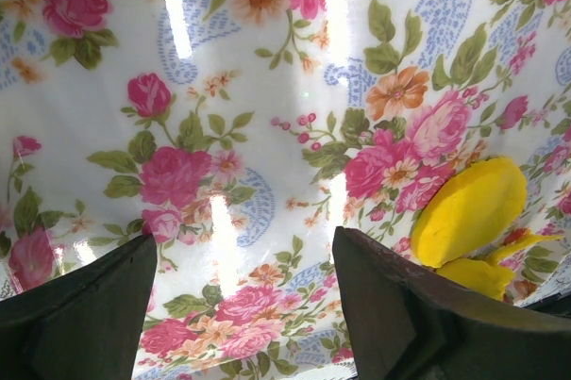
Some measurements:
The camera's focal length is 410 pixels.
Vertical direction of the neat round yellow dumpling wrapper seen at 474,207 from the floral tray seen at 232,104 in the frame: down
Taking the neat round yellow dumpling wrapper seen at 474,207 as reference, the floral tray seen at 232,104 appears on the left side in the photo.
toward the irregular yellow dough seen at 482,276, the camera-relative depth direction for the floral tray seen at 232,104: farther
In this photo, the way the irregular yellow dough seen at 482,276 must go, left or right, to reach the floral tray seen at 232,104 is left.
Vertical direction in the photo, the irregular yellow dough seen at 482,276 to the floral tray seen at 232,104: up.
Against the neat round yellow dumpling wrapper seen at 474,207, in depth from the camera, the floral tray seen at 232,104 is closer.
